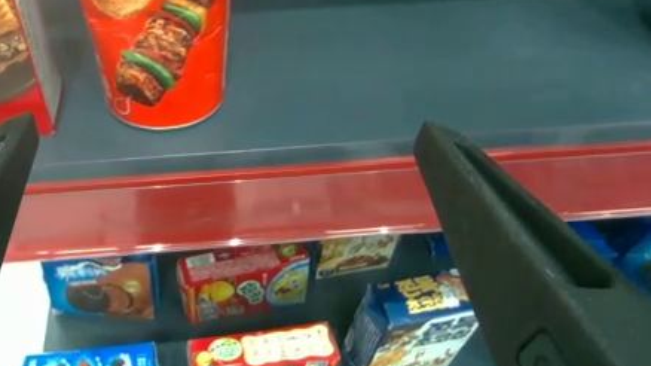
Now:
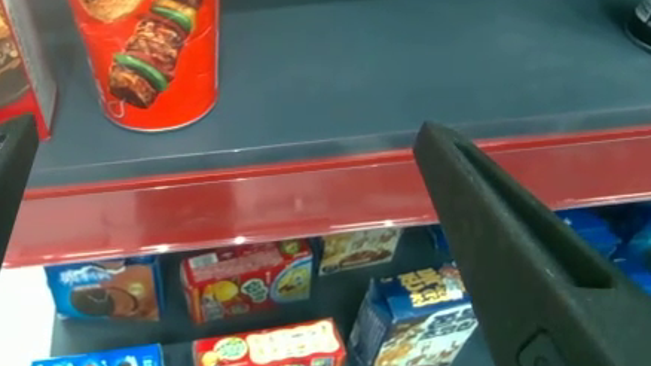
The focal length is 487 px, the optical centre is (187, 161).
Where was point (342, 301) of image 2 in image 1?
[338, 305]
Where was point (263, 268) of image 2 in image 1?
[260, 270]
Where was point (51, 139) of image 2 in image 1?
[55, 133]
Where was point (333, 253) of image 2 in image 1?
[330, 257]
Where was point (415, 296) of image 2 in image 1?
[411, 303]
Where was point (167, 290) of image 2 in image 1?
[163, 289]
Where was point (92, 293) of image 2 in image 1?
[88, 289]
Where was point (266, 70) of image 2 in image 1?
[273, 72]
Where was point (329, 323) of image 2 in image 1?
[324, 327]
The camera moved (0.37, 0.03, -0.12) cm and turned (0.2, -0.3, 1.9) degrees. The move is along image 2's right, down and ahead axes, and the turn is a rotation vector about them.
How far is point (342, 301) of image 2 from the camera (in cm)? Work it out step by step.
In image 1: (338, 305)
Lens distortion: small
Without the rotation = (338, 305) rotated by (-0.2, 0.3, -1.9) degrees = (346, 302)
Parallax in x = 346 − 342 = 4 px, too small to triangulate
Depth by eye ≈ 60.0 cm
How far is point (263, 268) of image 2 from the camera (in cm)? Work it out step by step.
In image 1: (260, 270)
Lens distortion: small
Without the rotation = (260, 270) rotated by (-0.2, 0.3, -1.9) degrees = (266, 269)
Parallax in x = 266 − 263 = 3 px, too small to triangulate
Depth by eye ≈ 55.6 cm
